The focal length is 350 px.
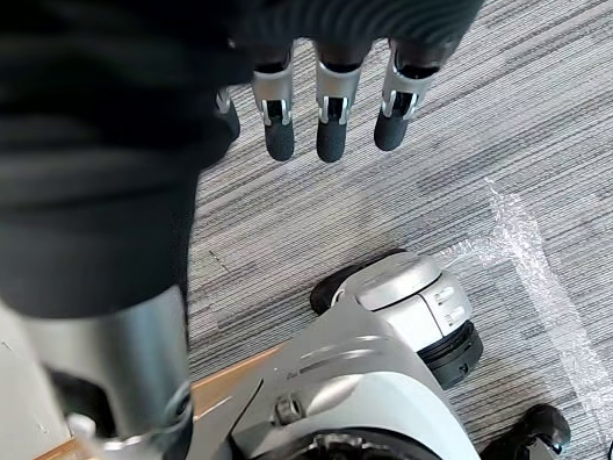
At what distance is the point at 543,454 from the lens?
0.464 metres

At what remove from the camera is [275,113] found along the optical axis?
0.165 metres

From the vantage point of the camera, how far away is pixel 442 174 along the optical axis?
59.0 cm

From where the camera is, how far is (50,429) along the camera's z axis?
599mm

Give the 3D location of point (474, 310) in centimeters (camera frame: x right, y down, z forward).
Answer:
(27.4, 13.2, 56.5)

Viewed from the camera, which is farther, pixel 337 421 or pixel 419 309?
pixel 419 309

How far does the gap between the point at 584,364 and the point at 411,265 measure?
44.4cm

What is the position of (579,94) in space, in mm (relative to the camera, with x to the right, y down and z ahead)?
(444, -219, 569)

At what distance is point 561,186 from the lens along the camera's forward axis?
56.3 cm

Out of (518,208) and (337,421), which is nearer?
(337,421)

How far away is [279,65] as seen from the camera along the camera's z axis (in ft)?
0.447

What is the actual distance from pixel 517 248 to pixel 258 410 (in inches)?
21.93

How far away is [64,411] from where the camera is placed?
0.068 m

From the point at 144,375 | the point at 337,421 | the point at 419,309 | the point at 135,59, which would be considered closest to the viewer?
the point at 135,59

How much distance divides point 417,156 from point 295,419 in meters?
0.543

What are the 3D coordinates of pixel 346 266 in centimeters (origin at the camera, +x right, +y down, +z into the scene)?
(6.9, 6.3, 59.6)

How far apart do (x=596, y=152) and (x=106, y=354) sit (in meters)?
0.720

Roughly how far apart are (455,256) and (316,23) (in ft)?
1.872

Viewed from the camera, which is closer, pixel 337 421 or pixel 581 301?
pixel 337 421

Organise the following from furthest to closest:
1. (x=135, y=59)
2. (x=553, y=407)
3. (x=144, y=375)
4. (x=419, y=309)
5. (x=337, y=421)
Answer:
(x=553, y=407) > (x=419, y=309) > (x=337, y=421) > (x=144, y=375) > (x=135, y=59)

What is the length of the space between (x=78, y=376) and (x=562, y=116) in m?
0.715

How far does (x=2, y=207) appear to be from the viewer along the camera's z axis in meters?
0.047

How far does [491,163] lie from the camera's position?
581mm
